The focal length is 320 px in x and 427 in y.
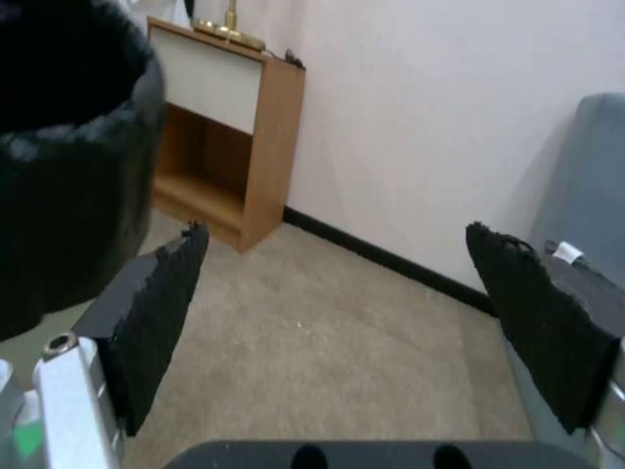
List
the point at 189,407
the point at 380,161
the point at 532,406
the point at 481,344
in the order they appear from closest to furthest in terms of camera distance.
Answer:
the point at 189,407, the point at 532,406, the point at 481,344, the point at 380,161

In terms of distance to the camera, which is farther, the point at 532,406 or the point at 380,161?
the point at 380,161

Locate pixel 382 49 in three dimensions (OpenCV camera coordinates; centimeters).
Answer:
(23.2, -47.0, 106.2)

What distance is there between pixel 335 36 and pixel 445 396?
91.3cm

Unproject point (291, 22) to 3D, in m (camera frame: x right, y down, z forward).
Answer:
(-0.078, -0.579, 1.144)

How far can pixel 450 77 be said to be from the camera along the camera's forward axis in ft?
3.318

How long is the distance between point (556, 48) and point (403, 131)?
0.453 metres

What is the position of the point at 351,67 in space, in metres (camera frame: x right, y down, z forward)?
(0.132, -0.440, 1.103)

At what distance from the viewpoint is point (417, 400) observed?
688 mm

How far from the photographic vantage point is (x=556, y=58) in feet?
3.000

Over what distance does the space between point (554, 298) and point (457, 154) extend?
41.85 inches

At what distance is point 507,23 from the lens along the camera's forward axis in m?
0.939

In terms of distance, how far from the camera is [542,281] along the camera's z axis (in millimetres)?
88

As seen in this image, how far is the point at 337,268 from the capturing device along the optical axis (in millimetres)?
1070

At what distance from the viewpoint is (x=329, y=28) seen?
1.105m

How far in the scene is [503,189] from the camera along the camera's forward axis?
101.7cm

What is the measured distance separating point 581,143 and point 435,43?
46.0cm

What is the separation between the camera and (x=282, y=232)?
1.189m

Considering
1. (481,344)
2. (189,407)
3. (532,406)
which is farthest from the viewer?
(481,344)

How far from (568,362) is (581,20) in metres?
1.158

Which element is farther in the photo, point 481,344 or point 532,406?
point 481,344

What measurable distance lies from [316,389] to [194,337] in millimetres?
263

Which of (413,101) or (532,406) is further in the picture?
(413,101)
